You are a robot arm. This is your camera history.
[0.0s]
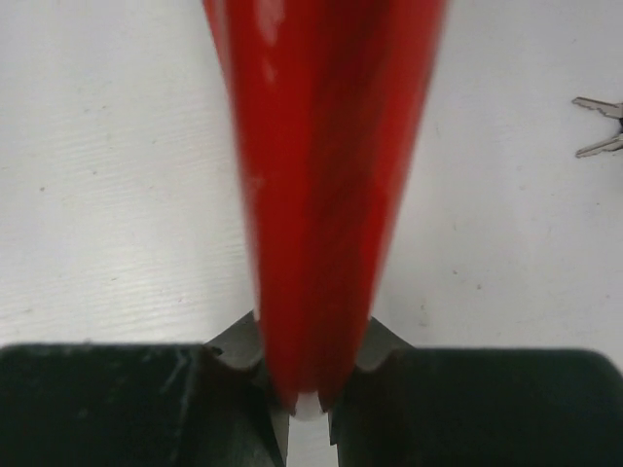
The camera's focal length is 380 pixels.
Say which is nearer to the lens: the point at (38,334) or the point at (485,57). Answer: The point at (38,334)
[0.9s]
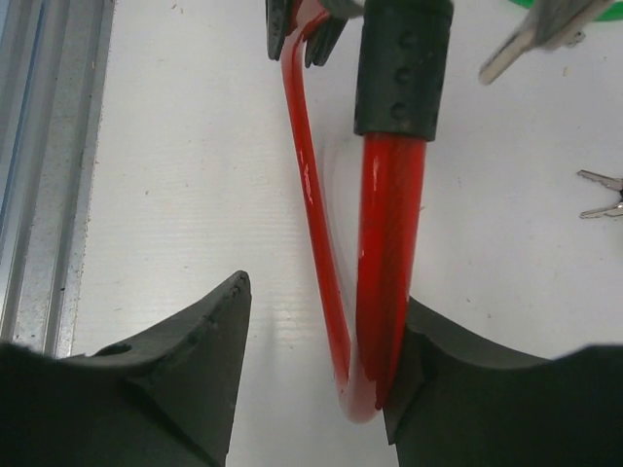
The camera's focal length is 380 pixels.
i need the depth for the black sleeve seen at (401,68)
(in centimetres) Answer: 6.8 cm
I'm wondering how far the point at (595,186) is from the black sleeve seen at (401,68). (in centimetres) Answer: 28.6 cm
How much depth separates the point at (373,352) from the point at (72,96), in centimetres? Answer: 20.5 cm
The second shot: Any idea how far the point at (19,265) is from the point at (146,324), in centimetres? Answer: 10.2 cm
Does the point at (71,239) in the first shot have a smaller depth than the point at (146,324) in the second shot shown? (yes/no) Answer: Yes
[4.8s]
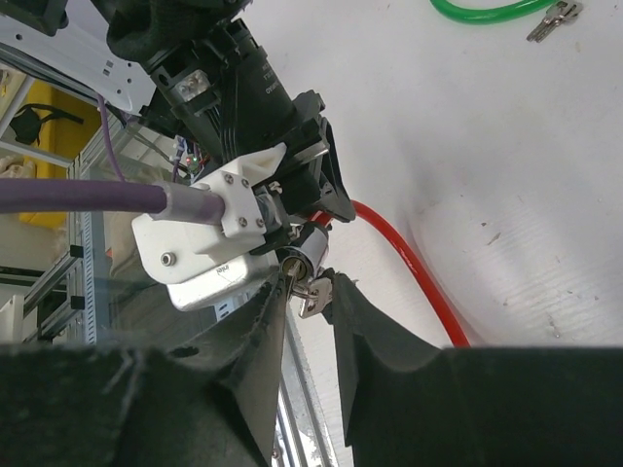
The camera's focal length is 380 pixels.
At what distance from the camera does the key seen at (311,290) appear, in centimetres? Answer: 16.0 cm
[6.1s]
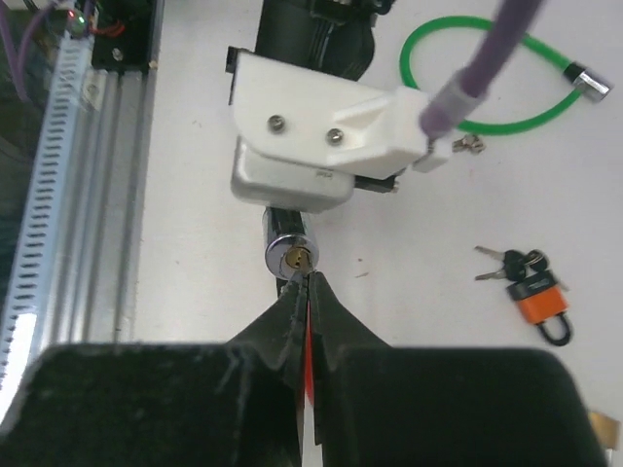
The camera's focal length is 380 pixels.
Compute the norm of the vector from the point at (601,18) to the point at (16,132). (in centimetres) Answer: 78.0 cm
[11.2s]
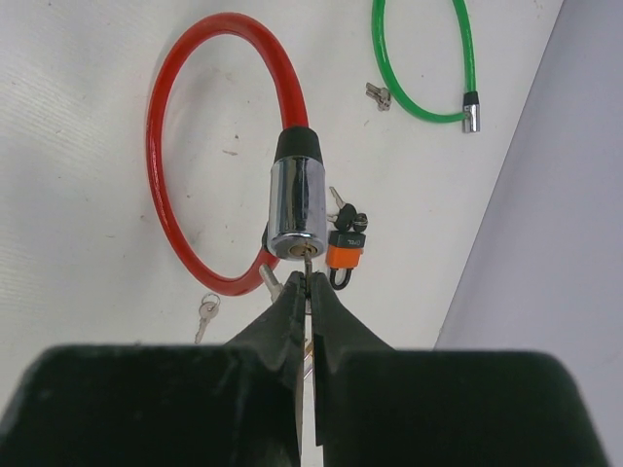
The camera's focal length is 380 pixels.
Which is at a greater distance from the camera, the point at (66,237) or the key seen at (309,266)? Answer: The point at (66,237)
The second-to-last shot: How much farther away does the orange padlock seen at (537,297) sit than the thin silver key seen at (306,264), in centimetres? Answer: 20.0 cm
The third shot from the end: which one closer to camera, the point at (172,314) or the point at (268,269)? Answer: The point at (268,269)
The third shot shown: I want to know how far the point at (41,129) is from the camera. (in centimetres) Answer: 252.8 cm
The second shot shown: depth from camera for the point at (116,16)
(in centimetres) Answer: 31.9 cm
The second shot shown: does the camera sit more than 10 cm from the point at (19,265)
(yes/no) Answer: Yes
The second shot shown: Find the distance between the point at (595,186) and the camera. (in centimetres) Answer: 27.8 cm
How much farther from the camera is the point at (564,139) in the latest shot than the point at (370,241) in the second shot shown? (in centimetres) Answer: 55.0 cm
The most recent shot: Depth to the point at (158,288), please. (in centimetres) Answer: 34.1 cm
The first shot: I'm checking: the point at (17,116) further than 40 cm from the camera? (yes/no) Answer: No
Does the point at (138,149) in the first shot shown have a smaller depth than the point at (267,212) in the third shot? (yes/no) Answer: No
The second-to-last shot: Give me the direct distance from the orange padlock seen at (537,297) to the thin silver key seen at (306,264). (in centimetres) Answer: 30.5 cm
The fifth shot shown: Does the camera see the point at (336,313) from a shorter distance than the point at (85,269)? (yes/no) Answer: Yes
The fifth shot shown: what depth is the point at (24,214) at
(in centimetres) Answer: 27.3 cm
